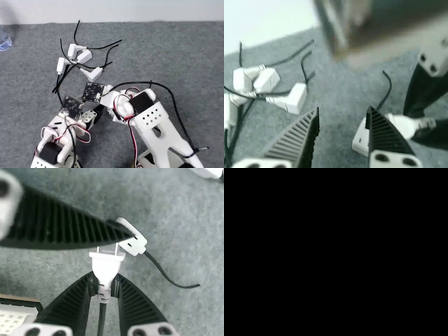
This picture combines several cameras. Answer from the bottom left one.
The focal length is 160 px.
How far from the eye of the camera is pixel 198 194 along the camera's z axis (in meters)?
0.224

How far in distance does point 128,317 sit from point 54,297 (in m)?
0.171

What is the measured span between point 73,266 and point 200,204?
0.662ft

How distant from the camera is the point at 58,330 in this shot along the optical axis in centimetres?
7.1

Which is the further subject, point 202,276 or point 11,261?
point 202,276

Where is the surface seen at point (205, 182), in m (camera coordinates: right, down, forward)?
(0.127, -0.098, 0.221)

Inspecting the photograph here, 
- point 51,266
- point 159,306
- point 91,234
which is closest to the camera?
point 91,234

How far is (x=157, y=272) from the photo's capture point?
0.801ft

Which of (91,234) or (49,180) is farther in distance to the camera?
(49,180)

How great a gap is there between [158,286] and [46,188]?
0.209m

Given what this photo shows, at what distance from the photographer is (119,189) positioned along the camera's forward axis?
203mm

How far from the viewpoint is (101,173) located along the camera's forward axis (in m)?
0.195

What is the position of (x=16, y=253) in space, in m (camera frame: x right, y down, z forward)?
(-0.125, 0.002, 0.201)

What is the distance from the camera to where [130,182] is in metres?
0.203

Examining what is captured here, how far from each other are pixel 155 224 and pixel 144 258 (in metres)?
0.051

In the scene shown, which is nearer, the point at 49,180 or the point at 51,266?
the point at 49,180

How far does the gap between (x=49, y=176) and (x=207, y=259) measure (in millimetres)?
255

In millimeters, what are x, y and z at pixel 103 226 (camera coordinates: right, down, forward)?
(-6, -12, 75)

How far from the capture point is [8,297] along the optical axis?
214 millimetres

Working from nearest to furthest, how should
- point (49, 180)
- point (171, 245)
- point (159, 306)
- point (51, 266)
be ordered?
point (49, 180), point (51, 266), point (171, 245), point (159, 306)

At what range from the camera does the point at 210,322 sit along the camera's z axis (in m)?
0.292

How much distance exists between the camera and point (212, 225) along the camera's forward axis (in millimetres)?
241

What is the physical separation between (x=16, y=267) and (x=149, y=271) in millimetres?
185
